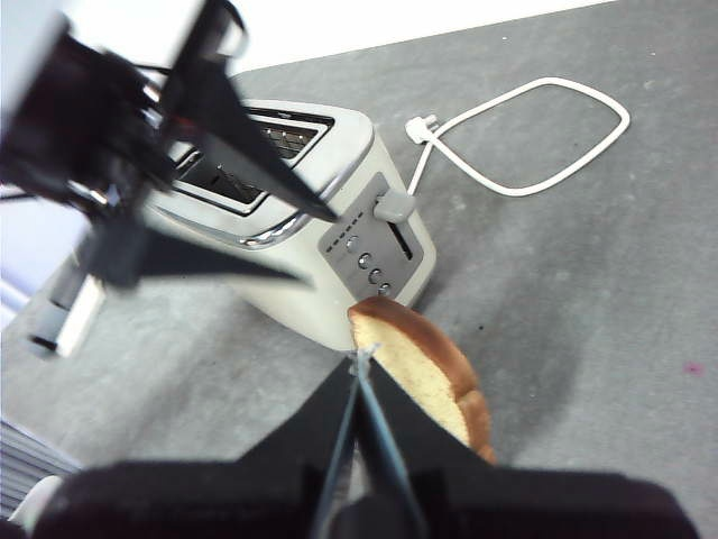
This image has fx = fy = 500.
How far am I from the bread, measured at the fingertips?
17.8 cm

Please tell me the depth of the toaster as seen from the camera.
40.1 cm

do i go right to grab the toaster?
no

